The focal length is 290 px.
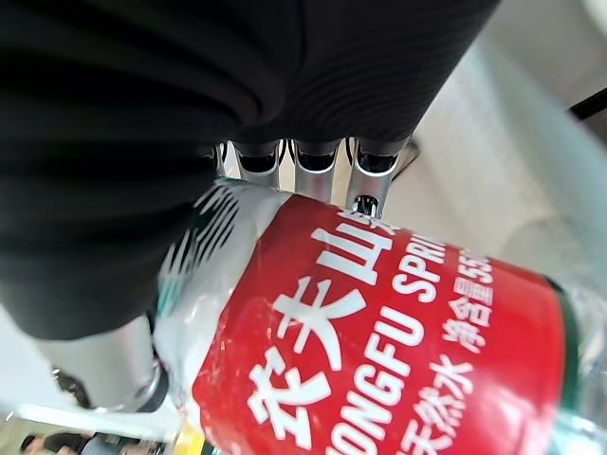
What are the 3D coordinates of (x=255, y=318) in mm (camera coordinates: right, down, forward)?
(-10, 21, 74)

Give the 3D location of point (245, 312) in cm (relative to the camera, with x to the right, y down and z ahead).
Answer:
(-1.3, 1.9, 7.5)

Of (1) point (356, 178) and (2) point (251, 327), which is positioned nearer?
(2) point (251, 327)

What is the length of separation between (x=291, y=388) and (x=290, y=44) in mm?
69

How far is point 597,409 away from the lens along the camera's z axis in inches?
2.39

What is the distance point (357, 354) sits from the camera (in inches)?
2.64

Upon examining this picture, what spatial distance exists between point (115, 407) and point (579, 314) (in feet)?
0.395

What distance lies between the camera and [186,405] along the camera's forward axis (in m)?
0.074

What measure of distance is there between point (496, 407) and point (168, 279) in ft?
0.277

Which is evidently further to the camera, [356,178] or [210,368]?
[356,178]

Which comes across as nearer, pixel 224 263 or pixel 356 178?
pixel 224 263

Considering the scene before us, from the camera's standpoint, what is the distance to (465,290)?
2.94 inches

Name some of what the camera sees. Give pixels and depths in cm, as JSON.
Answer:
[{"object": "label", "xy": [380, 331], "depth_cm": 6.9}]

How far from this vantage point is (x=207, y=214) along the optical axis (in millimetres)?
87

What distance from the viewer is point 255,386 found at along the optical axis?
0.068m

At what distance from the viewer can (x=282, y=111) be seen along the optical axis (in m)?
0.066

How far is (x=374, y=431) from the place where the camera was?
0.063m

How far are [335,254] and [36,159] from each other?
0.064 meters
